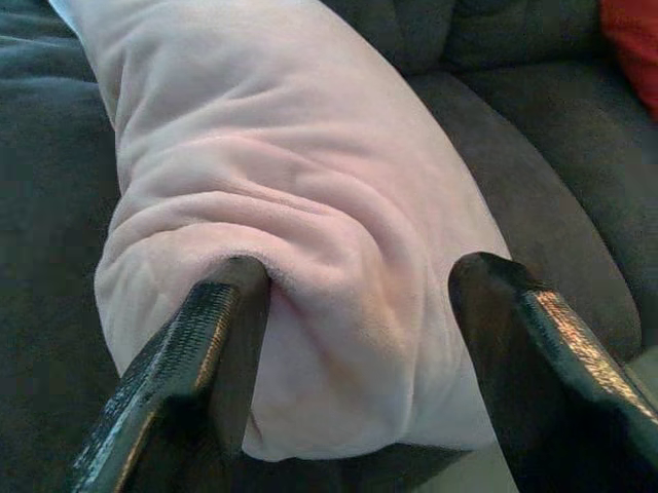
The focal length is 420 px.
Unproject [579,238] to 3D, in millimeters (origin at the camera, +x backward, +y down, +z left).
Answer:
(-545, -9, -319)

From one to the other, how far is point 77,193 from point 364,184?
0.755 feet

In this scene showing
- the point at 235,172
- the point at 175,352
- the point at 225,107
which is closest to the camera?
the point at 175,352

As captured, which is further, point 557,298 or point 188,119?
point 188,119

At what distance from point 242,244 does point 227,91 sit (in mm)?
109

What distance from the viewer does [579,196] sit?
599 millimetres

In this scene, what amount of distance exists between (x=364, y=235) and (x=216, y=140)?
0.254 ft

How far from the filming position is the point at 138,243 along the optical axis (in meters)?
0.14

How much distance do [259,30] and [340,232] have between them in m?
0.14

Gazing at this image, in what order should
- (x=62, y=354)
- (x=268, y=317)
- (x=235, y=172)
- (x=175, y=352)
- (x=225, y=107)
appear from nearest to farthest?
(x=175, y=352) < (x=268, y=317) < (x=235, y=172) < (x=225, y=107) < (x=62, y=354)

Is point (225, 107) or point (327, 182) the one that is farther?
point (225, 107)

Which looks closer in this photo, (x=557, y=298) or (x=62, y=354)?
(x=557, y=298)

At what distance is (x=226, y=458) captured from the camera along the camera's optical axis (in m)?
0.07

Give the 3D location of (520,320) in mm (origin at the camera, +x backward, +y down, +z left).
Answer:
(-71, 13, -31)

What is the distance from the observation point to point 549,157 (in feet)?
2.07

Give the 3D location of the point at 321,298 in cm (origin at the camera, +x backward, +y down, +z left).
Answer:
(-10.5, 1.3, 0.4)

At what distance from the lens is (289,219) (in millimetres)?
121

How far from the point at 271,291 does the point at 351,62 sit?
162 millimetres

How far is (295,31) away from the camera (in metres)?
0.21

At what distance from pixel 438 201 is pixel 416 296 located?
0.08 meters

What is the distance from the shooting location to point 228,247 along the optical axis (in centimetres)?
10.7

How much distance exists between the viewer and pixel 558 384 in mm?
61

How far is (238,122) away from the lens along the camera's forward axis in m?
0.18
